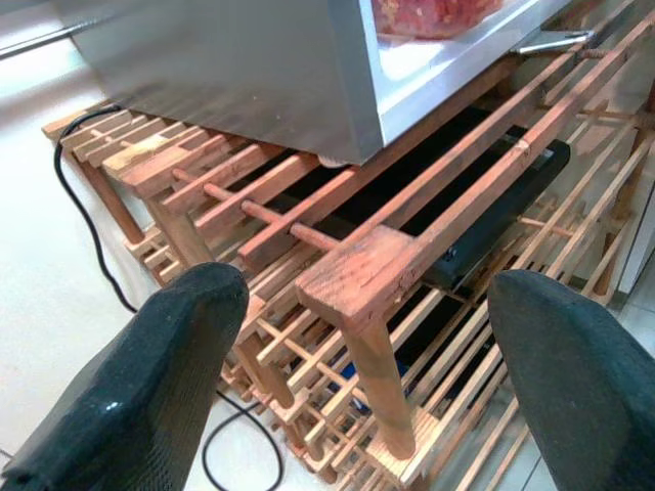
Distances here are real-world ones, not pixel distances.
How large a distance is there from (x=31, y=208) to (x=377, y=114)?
18.83 inches

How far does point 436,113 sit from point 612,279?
70.2 cm

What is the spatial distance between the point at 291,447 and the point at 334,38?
2.393ft

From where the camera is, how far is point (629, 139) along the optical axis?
0.597 metres

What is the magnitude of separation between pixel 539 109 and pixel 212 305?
0.951 feet

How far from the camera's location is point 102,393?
0.056 meters

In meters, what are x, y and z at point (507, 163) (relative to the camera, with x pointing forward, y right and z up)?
(0.229, 0.096, 0.046)

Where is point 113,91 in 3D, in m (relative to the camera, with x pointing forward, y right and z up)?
(0.476, -0.254, 0.180)

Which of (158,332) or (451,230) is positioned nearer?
(158,332)

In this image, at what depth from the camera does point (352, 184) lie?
0.248 metres

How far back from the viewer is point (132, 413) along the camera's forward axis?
0.055 meters

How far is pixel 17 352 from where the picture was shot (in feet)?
1.819

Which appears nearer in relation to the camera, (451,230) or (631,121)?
(451,230)

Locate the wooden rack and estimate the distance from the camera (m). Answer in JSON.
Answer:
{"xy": [379, 266], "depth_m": 0.178}

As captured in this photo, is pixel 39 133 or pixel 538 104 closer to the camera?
pixel 538 104

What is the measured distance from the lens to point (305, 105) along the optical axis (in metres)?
0.240

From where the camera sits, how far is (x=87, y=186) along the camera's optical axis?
527 millimetres

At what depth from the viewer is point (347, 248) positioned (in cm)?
19.2
